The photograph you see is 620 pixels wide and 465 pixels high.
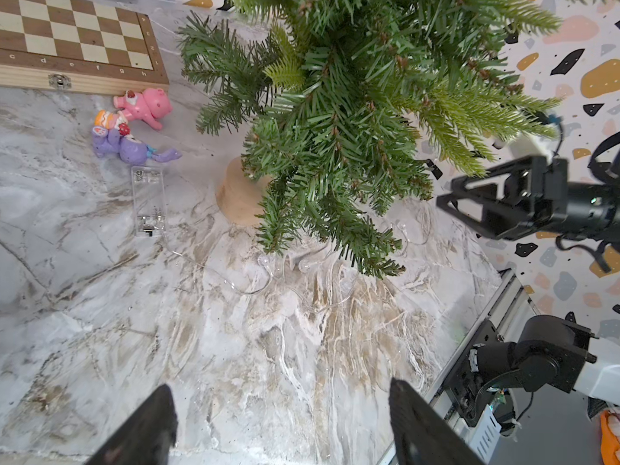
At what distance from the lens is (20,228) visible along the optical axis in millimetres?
251

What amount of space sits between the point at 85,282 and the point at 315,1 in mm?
292

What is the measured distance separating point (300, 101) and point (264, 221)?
89 millimetres

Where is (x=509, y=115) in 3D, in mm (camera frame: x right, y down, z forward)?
(154, -85, 243)

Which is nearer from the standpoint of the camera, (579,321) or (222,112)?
(222,112)

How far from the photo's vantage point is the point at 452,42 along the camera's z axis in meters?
0.18

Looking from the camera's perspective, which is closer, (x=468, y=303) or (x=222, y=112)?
(x=222, y=112)

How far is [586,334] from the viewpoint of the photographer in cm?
43.1

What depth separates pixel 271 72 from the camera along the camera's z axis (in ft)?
0.58

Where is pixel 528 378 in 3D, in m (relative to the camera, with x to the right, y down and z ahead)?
(0.309, 0.195, 0.443)

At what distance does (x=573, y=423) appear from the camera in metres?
0.62

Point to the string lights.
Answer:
(263,259)

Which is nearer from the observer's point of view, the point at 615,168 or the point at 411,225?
the point at 615,168

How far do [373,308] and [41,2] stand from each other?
1.850ft

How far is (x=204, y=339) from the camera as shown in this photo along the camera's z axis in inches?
11.95

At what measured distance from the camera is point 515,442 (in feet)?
1.66

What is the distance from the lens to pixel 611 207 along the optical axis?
32.9cm

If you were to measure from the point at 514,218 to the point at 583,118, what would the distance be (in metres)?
0.44
